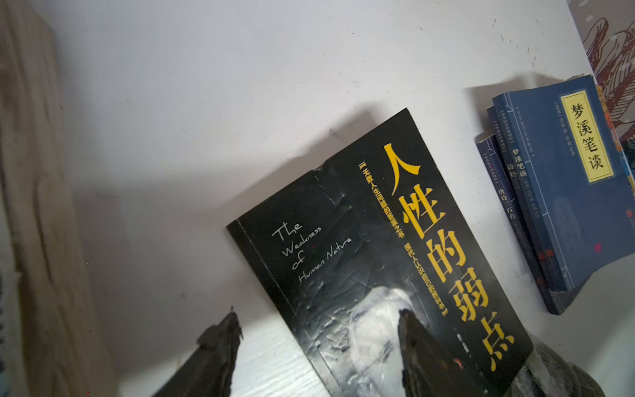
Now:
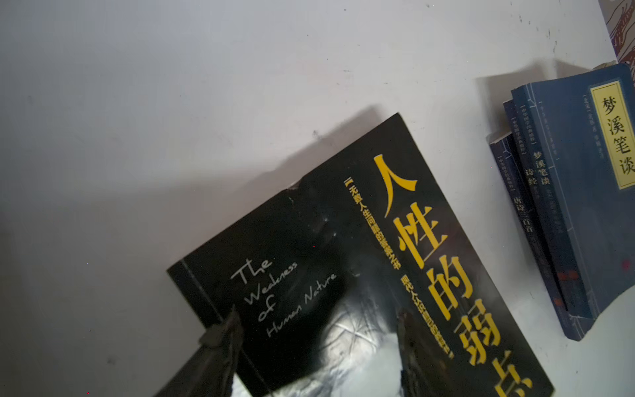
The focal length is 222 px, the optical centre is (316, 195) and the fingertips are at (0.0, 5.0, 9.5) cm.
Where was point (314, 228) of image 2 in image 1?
[334, 201]
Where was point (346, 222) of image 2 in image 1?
[359, 198]
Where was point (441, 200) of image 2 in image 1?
[440, 183]
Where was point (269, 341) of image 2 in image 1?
[300, 285]
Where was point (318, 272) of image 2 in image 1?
[337, 236]
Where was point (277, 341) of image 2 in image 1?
[307, 286]
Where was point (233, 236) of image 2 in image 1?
[273, 204]
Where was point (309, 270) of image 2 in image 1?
[330, 234]
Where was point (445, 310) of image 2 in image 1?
[442, 274]
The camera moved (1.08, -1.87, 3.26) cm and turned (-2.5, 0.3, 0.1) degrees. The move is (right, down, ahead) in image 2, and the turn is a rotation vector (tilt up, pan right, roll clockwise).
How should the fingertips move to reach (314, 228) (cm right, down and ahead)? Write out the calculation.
In image 1: (334, 201)
Lens distortion: small
Corrected for the turn = (334, 201) rotated by (2.5, -0.3, -0.1) degrees = (333, 191)
Shift in y = 191 - 228 = -37 px
Pixels from centre = 191 - 195 = -4 px
Depth = (focal length · move down - pixels from centre · move ahead) / shift = (222 · (-1.87) - (-4) · 3.26) / (-37) = (-415.14 - (-13.04)) / (-37) = -402.1 / (-37) = 10.9 cm
Right of the camera = (x - centre x) · depth / focal length = (314 - 316) · 10.9 / 222 = -0.1 cm
Down from the camera = (y - centre y) · depth / focal length = (228 - 195) · 10.9 / 222 = 1.6 cm
Offset = (right, down, depth) - fingertips = (-0.1, 1.6, 10.9) - (0.0, 5.0, 9.5) = (-0.1, -3.4, 1.4) cm
Between the fingers? no
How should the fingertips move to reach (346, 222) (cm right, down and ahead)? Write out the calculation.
In image 1: (359, 198)
Lens distortion: small
Corrected for the turn = (359, 198) rotated by (2.5, -0.3, -0.1) degrees = (358, 188)
Shift in y = 188 - 222 = -34 px
Pixels from centre = 188 - 195 = -7 px
Depth = (focal length · move down - pixels from centre · move ahead) / shift = (222 · (-1.87) - (-7) · 3.26) / (-34) = (-415.14 - (-22.82)) / (-34) = -392.32 / (-34) = 11.5 cm
Right of the camera = (x - centre x) · depth / focal length = (346 - 316) · 11.5 / 222 = 1.6 cm
Down from the camera = (y - centre y) · depth / focal length = (222 - 195) · 11.5 / 222 = 1.4 cm
Offset = (right, down, depth) - fingertips = (1.6, 1.4, 11.5) - (0.0, 5.0, 9.5) = (1.6, -3.6, 2.0) cm
Between the fingers? no
